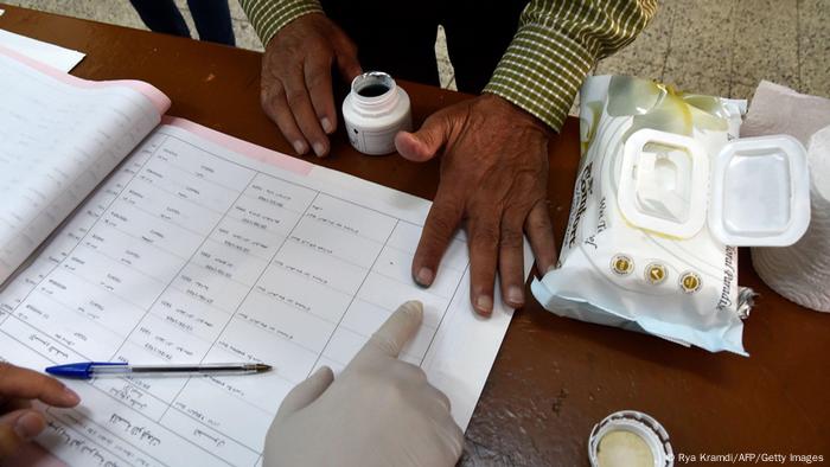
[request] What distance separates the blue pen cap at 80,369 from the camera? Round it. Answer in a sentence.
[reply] Judging by eye, the blue pen cap at 80,369 is 16 inches from the camera.
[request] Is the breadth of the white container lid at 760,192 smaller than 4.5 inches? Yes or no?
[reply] yes
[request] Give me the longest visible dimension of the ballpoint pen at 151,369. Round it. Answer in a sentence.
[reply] Based on the photo, the length of the ballpoint pen at 151,369 is estimated at 6 inches.
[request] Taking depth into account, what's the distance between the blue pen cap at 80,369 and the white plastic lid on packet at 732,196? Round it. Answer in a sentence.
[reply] Measured point to point, the blue pen cap at 80,369 and the white plastic lid on packet at 732,196 are 18 inches apart.
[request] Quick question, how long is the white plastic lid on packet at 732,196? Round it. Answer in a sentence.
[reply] At full length, the white plastic lid on packet at 732,196 measures close to 5 inches.
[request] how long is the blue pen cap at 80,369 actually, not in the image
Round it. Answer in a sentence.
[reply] The longest visible dimension of the blue pen cap at 80,369 is 2 inches.
